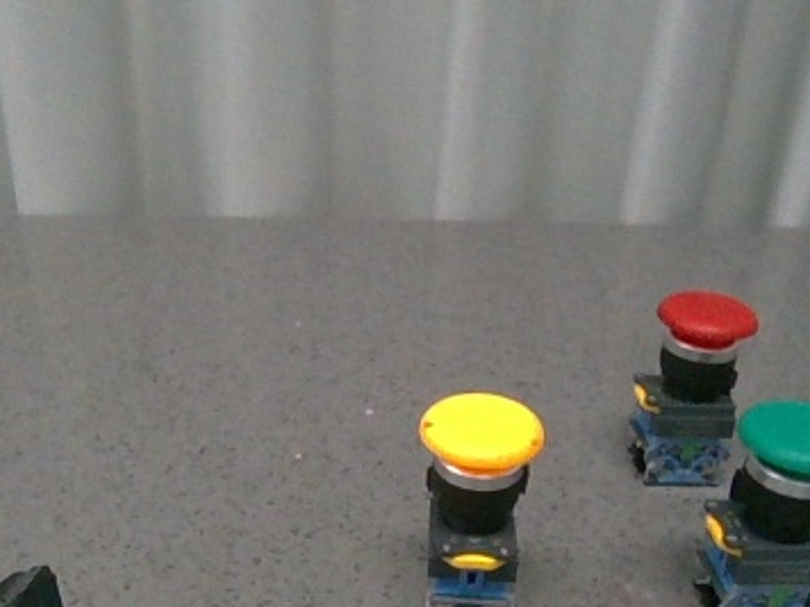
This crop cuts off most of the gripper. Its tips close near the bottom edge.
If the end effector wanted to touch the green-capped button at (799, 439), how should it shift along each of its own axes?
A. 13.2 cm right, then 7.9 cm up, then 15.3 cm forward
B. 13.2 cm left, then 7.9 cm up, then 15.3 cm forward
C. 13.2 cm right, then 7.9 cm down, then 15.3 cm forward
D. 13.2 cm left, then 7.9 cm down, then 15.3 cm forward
C. 13.2 cm right, then 7.9 cm down, then 15.3 cm forward
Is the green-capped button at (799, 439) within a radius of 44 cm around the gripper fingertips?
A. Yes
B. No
A. Yes
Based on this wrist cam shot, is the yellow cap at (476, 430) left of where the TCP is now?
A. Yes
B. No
B. No
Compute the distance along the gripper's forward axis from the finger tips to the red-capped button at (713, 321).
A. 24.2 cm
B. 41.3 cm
A. 24.2 cm
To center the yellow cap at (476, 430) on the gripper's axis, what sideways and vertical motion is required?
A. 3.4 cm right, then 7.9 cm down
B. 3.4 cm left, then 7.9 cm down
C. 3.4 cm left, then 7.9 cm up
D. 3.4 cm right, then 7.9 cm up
A. 3.4 cm right, then 7.9 cm down
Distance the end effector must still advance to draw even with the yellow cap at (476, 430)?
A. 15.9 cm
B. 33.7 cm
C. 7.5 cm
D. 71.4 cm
A. 15.9 cm
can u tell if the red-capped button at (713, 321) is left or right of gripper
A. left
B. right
B. right
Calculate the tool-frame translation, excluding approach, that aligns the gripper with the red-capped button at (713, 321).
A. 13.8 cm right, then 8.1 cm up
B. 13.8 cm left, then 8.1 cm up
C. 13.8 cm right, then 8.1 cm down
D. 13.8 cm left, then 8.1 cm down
C. 13.8 cm right, then 8.1 cm down
